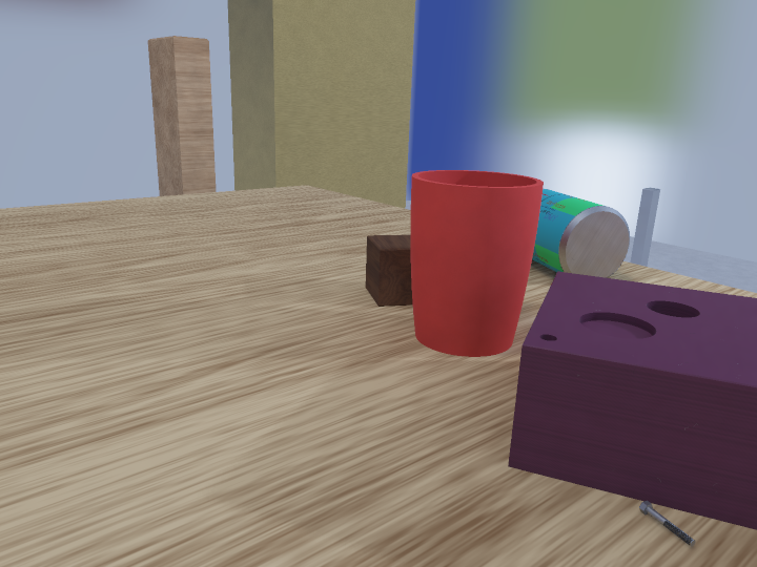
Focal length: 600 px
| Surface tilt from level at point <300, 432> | 0° |
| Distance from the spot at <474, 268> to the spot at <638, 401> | 14.3cm |
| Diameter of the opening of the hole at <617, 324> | 3.4cm |
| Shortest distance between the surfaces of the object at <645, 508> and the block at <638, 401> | 0.5cm |
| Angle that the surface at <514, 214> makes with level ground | 89° |
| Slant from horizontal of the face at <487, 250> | 87° |
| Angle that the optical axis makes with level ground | 17° |
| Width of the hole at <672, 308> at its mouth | 2.5cm |
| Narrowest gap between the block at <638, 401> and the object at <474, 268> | 2.1cm |
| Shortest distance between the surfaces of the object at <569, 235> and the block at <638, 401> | 17.2cm |
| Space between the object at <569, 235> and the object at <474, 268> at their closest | 8.6cm |
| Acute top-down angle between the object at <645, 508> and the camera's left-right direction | 65° |
